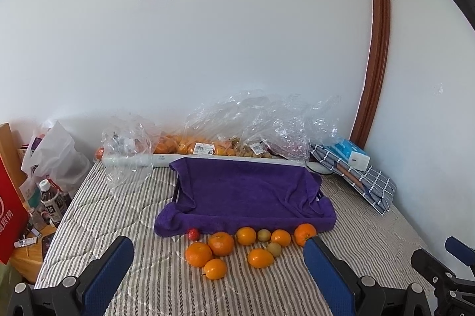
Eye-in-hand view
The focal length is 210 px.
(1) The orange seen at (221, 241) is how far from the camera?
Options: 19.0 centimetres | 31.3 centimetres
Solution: 31.3 centimetres
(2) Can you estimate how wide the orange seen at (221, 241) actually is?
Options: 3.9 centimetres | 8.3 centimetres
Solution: 3.9 centimetres
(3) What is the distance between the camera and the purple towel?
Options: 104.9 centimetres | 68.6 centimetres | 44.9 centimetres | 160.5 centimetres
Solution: 44.9 centimetres
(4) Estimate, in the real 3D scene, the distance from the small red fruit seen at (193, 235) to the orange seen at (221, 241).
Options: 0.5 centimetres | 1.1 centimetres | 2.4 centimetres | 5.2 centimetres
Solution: 5.2 centimetres
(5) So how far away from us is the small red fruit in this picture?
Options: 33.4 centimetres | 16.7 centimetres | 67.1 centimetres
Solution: 33.4 centimetres
